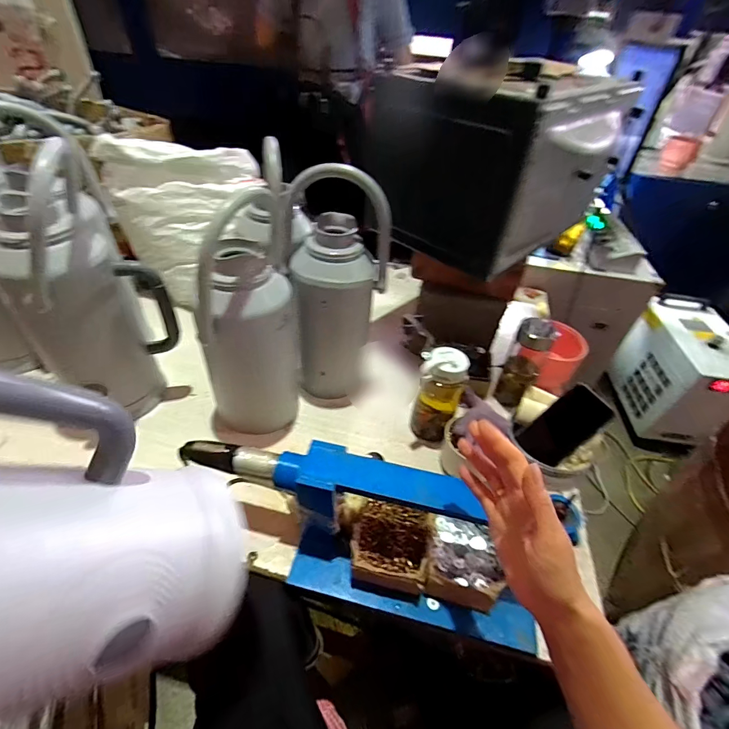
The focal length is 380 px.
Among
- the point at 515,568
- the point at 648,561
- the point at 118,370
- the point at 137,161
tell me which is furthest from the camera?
the point at 648,561

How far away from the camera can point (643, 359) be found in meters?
1.658

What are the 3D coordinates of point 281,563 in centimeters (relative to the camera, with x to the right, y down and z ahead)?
(-12.4, 29.7, 56.2)

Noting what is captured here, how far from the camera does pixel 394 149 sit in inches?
28.57

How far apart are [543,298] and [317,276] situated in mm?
822

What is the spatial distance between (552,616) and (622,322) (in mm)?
1363

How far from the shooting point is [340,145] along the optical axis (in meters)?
1.434

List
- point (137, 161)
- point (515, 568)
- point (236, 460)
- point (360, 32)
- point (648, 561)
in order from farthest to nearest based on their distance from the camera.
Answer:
point (360, 32) → point (648, 561) → point (137, 161) → point (236, 460) → point (515, 568)

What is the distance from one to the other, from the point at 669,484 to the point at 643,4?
1.658 m

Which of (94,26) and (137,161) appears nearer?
(137,161)

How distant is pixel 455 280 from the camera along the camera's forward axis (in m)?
0.770

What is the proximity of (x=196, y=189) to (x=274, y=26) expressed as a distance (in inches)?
33.83

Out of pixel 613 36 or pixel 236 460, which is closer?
pixel 236 460

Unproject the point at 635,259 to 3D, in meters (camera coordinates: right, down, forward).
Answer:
(0.884, -0.343, 1.233)

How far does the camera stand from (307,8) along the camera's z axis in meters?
1.225

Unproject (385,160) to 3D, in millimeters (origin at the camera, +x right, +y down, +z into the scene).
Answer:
(42, -404, 747)

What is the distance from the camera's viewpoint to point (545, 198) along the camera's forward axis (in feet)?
2.096

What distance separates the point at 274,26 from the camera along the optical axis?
1.314 metres

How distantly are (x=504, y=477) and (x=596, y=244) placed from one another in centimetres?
122.7

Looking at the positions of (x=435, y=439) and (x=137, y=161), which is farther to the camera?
(x=137, y=161)

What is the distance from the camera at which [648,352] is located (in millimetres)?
1639

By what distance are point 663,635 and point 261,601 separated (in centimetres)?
65.2

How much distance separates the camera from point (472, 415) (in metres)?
0.699
